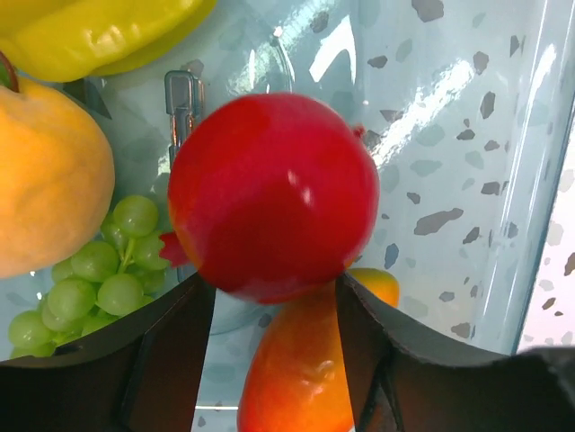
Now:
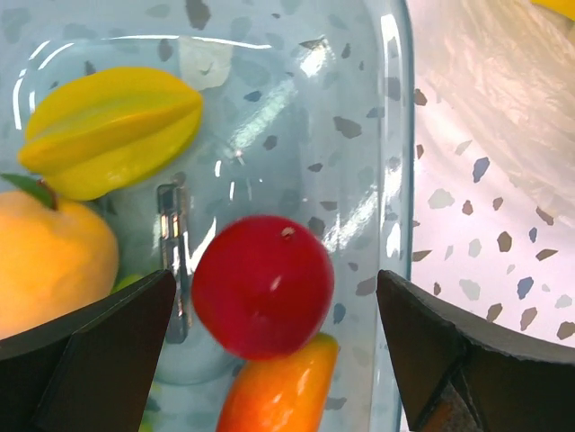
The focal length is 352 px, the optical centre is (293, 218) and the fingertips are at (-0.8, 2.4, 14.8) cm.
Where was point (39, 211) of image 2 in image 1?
out of view
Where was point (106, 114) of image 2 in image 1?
out of view
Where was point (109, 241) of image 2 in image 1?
[99, 146]
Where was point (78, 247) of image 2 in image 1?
[54, 148]
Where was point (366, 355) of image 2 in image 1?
[424, 308]
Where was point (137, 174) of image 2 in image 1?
[137, 43]
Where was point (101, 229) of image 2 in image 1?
[87, 128]
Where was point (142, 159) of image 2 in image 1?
[142, 13]
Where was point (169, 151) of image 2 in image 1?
[182, 7]
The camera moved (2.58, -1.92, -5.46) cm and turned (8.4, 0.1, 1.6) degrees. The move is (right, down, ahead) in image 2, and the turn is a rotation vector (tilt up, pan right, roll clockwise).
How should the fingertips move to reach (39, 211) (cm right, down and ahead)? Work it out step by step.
Match in image 1: out of view, so can't triangulate
Depth by eye ≈ 17.1 cm
Right of the camera ≈ -12.6 cm
Down from the camera ≈ -0.3 cm
From the fingertips = (right, down, depth) - fingertips = (-12.6, -0.3, 17.1) - (-0.8, 2.4, 14.8) = (-11.8, -2.7, 2.3) cm
Between the fingers? no
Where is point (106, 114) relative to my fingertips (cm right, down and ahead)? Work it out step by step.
Match in image 1: out of view, so can't triangulate
Depth by eye ≈ 16.6 cm
Right of the camera = (x - centre x) · depth / focal length = (106 - 293) · 16.6 / 352 = -8.8 cm
Down from the camera = (y - centre y) · depth / focal length = (114 - 218) · 16.6 / 352 = -4.9 cm
From the fingertips = (right, down, depth) - fingertips = (-8.8, -4.9, 16.6) - (-0.8, 2.4, 14.8) = (-8.0, -7.3, 1.8) cm
Between the fingers? no
